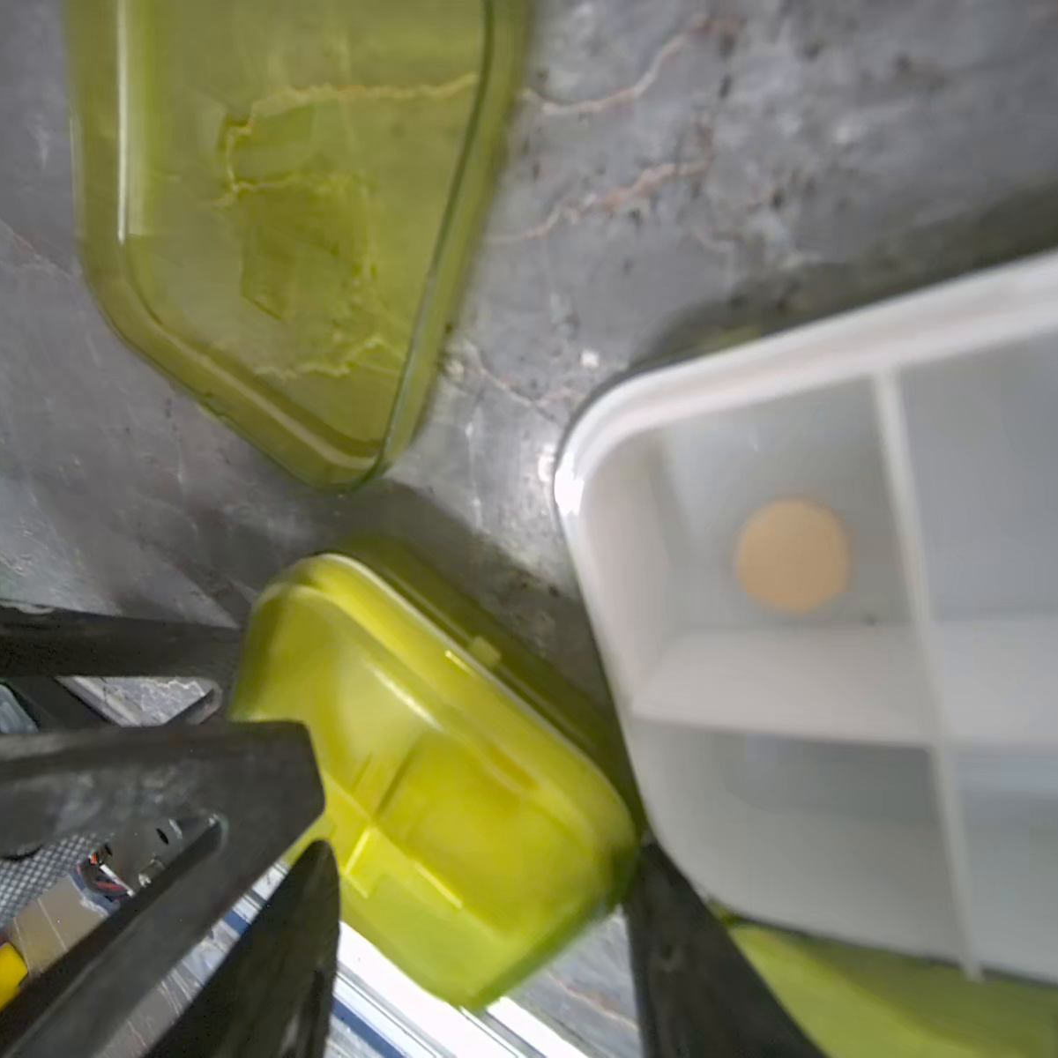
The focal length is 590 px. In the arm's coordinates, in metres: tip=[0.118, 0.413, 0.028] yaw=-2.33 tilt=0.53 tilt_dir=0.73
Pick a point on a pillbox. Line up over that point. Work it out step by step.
Pillbox: at (435, 761)
Going straight down, the gripper lands at: (493, 868)
Offset right in the picture ≈ -0.009 m
Offset up in the picture ≈ 0.017 m
Picture right, in the arm's axes = (cos(yaw), sin(yaw)) = (cos(-2.33), sin(-2.33)) = (-0.688, -0.725)
Picture up, in the arm's axes = (-sin(yaw), cos(yaw)) = (0.725, -0.688)
Move = offset right * picture right + offset up * picture up = -0.009 * (-0.688, -0.725) + 0.017 * (0.725, -0.688) = (0.019, -0.005) m
Target = tip + move = (0.118, 0.413) + (0.019, -0.005) = (0.137, 0.408) m
Distance to move = sqrt(0.019^2 + (-0.005)^2) = 0.01965 m
Lined up to begin with (within 0.02 m)? 0.01965 < 0.02, so yes
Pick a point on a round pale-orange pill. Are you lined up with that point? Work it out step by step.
Round pale-orange pill: at (793, 554)
Going straight down, the gripper lands at: (493, 868)
Offset right in the picture ≈ 0.032 m
Offset up in the picture ≈ 0.054 m
Picture right, in the arm's axes = (cos(yaw), sin(yaw)) = (cos(-2.33), sin(-2.33)) = (-0.688, -0.725)
Picture up, in the arm's axes = (-sin(yaw), cos(yaw)) = (0.725, -0.688)
Move = offset right * picture right + offset up * picture up = 0.032 * (-0.688, -0.725) + 0.054 * (0.725, -0.688) = (0.017, -0.060) m
Target = tip + move = (0.118, 0.413) + (0.017, -0.060) = (0.135, 0.353) m
Distance to move = sqrt(0.017^2 + (-0.060)^2) = 0.062 m
Lined up (within 0.02 m)? 0.062 >= 0.02, so no
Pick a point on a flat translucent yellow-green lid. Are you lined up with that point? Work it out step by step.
Flat translucent yellow-green lid: at (279, 230)
Going straight down, the gripper lands at: (493, 868)
Offset right in the picture ≈ -0.048 m
Offset up in the picture ≈ 0.087 m
Picture right, in the arm's axes = (cos(yaw), sin(yaw)) = (cos(-2.33), sin(-2.33)) = (-0.688, -0.725)
Picture up, in the arm's axes = (-sin(yaw), cos(yaw)) = (0.725, -0.688)
Move = offset right * picture right + offset up * picture up = -0.048 * (-0.688, -0.725) + 0.087 * (0.725, -0.688) = (0.096, -0.025) m
Target = tip + move = (0.118, 0.413) + (0.096, -0.025) = (0.214, 0.388) m
Distance to move = sqrt(0.096^2 + (-0.025)^2) = 0.099 m
Lined up (within 0.02 m)? 0.099 >= 0.02, so no
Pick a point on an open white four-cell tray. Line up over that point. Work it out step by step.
Open white four-cell tray: at (958, 642)
Going straight down, the gripper lands at: (493, 868)
Offset right in the picture ≈ 0.050 m
Offset up in the picture ≈ 0.047 m
Picture right, in the arm's axes = (cos(yaw), sin(yaw)) = (cos(-2.33), sin(-2.33)) = (-0.688, -0.725)
Picture up, in the arm's axes = (-sin(yaw), cos(yaw)) = (0.725, -0.688)
Move = offset right * picture right + offset up * picture up = 0.050 * (-0.688, -0.725) + 0.047 * (0.725, -0.688) = (0.000, -0.069) m
Target = tip + move = (0.118, 0.413) + (0.000, -0.069) = (0.118, 0.344) m
Distance to move = sqrt(0.000^2 + (-0.069)^2) = 0.069 m
Lined up to begin with (within 0.02 m)? 0.069 >= 0.02, so no
